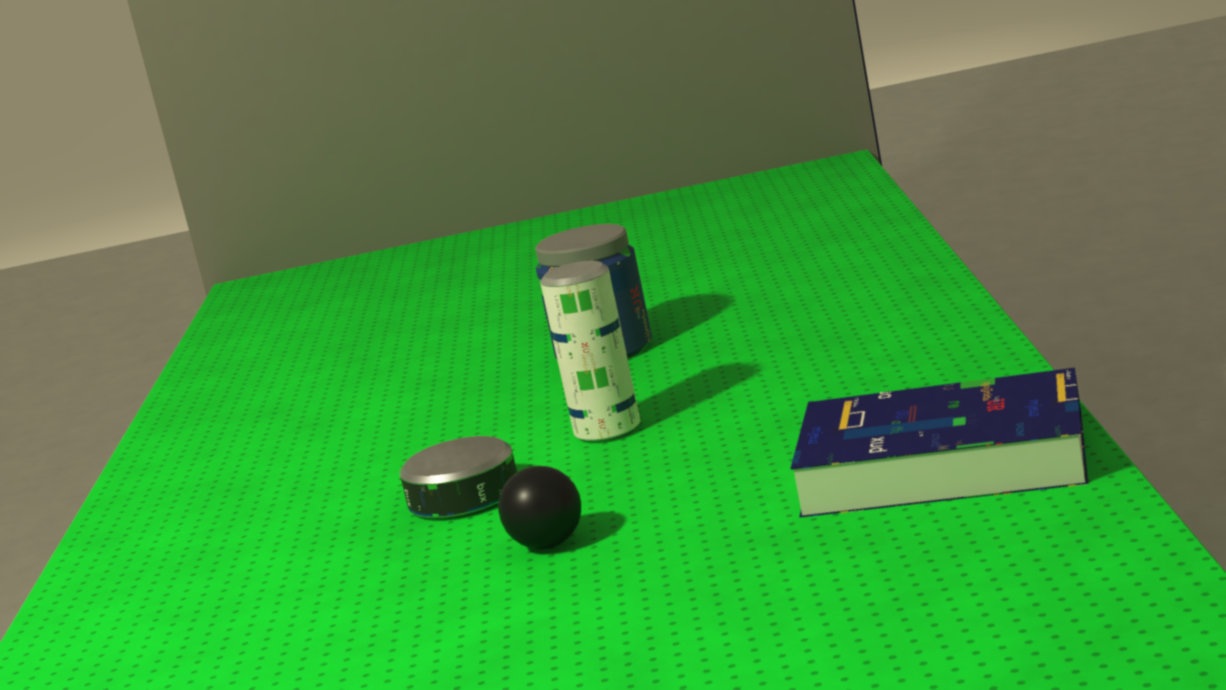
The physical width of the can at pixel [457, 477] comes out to 0.3 ft.
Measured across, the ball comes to 0.2 ft.
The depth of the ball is 4.5 ft.
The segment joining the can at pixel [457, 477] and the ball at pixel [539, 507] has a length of 0.4 ft.
